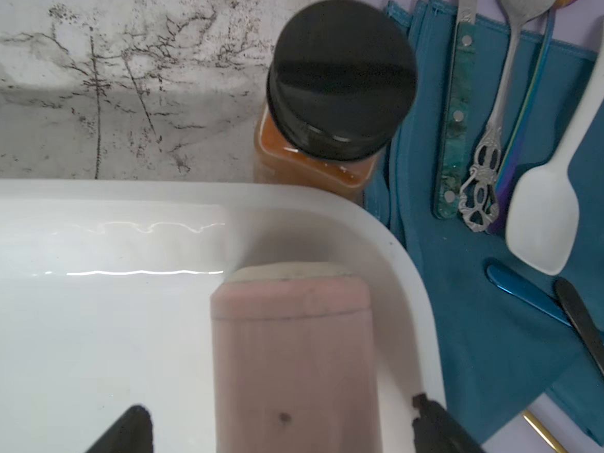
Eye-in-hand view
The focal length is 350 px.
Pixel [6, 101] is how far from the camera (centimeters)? 18.6cm
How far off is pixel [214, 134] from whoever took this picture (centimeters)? 20.1cm
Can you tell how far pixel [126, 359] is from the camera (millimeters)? 171mm
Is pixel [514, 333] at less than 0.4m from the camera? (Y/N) Y
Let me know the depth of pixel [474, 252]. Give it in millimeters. 205mm
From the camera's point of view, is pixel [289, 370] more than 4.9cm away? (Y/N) Y
